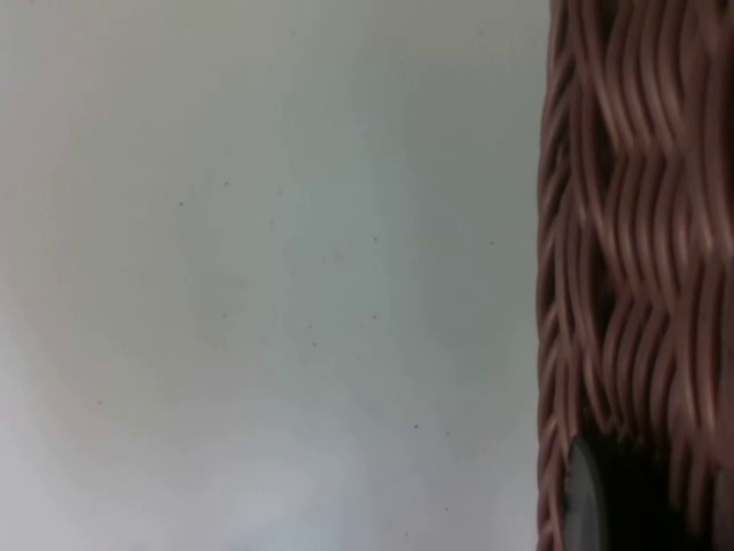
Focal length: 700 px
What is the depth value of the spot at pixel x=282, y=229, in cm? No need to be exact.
It's 26 centimeters away.
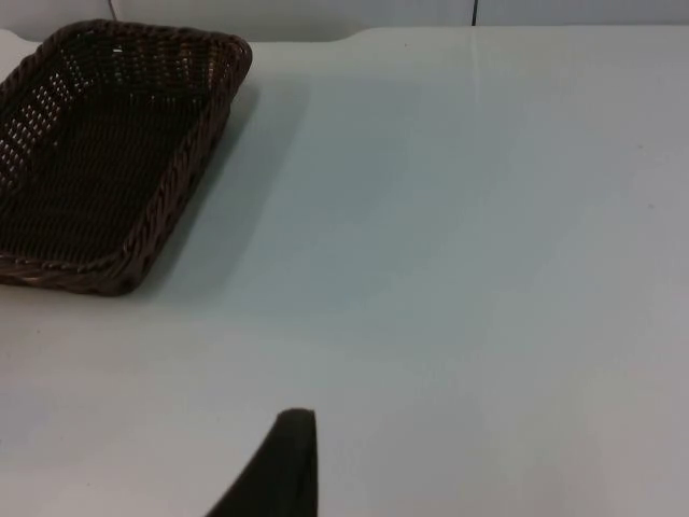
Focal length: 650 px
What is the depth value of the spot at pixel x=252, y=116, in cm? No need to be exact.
It's 63 centimeters away.
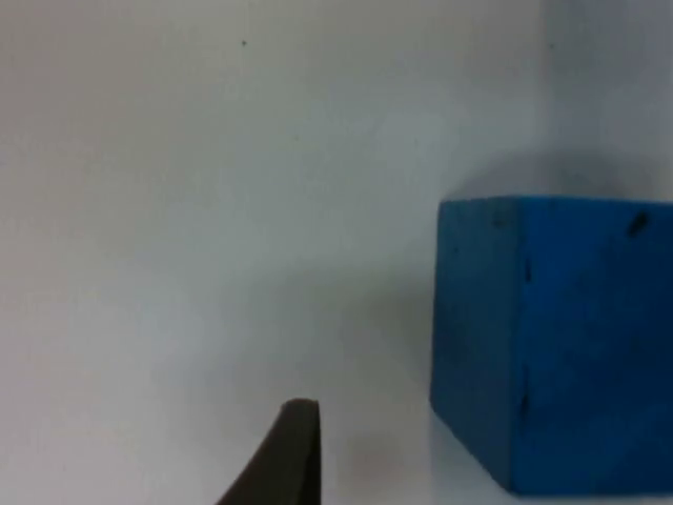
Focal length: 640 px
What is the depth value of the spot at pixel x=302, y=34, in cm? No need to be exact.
It's 14 centimeters away.
